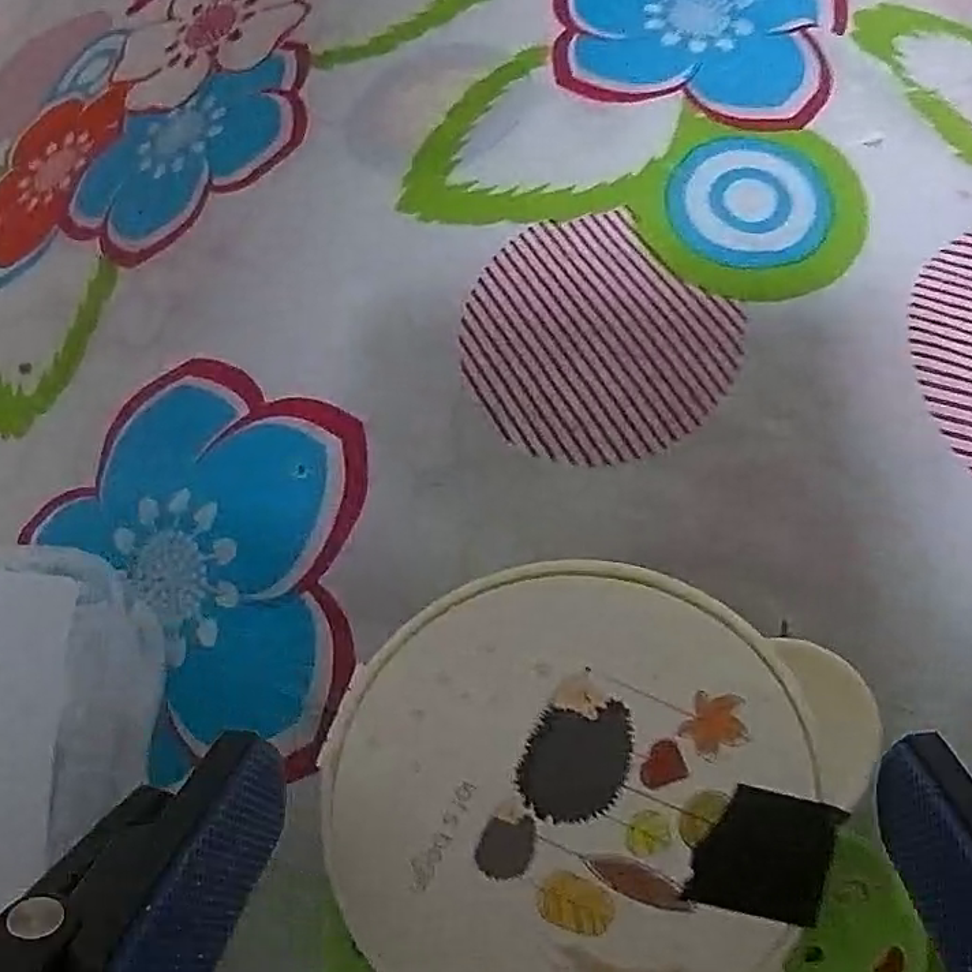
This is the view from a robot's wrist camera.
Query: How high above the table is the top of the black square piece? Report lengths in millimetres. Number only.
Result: 18
